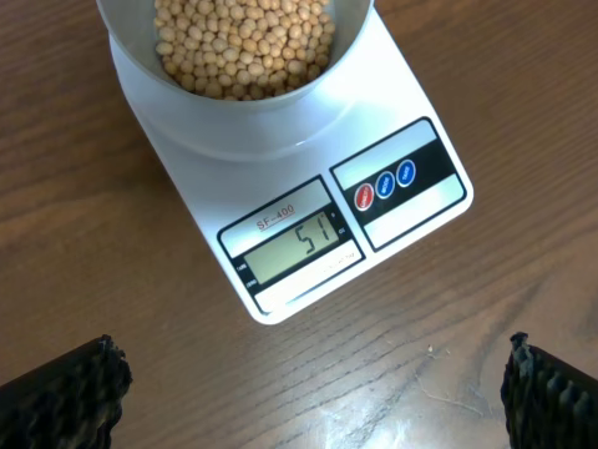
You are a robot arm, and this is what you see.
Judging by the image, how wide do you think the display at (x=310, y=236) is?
I'd say 18 mm.
